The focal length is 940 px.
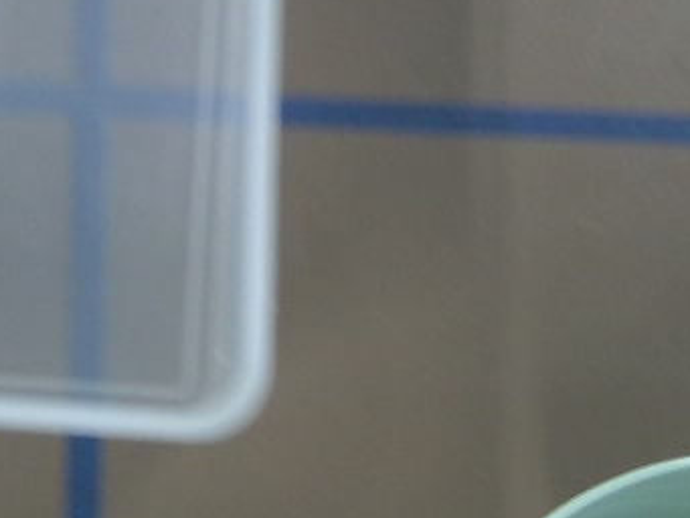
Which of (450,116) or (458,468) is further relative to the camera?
(450,116)

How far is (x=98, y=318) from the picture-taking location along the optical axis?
0.271 metres

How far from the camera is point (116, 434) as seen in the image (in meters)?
0.265

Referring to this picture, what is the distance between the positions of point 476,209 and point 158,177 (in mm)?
98

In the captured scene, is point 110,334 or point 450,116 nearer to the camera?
point 110,334

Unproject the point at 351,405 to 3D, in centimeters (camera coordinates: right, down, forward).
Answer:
(0.2, 4.4, 27.7)

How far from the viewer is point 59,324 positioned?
0.884 feet

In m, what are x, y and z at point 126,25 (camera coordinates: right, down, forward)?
(-0.067, -0.072, 0.292)

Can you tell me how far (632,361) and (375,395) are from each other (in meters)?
0.082

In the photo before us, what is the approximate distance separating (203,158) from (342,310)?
6.3cm

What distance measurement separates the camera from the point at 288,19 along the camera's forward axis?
11.87 inches

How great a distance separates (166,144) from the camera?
28.6 centimetres

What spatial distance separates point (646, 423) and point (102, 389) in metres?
0.164

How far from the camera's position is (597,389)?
0.290m

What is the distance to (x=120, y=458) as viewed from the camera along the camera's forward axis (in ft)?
0.866

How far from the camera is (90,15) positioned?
29.1 centimetres

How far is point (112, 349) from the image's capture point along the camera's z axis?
0.270 meters

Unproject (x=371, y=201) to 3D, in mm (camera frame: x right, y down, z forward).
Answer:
(8, -18, 293)

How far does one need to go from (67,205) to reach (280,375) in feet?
0.264

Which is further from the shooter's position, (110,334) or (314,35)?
(314,35)

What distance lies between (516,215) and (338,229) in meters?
0.057
